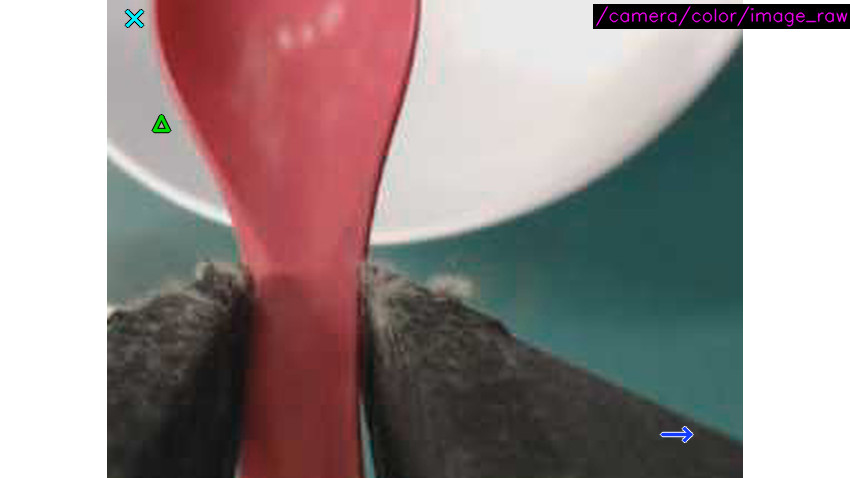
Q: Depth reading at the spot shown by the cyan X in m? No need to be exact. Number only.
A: 0.29
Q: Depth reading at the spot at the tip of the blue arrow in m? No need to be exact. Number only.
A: 0.10
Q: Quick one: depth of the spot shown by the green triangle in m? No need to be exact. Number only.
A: 0.28
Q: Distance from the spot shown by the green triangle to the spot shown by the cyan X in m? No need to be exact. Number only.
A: 0.03
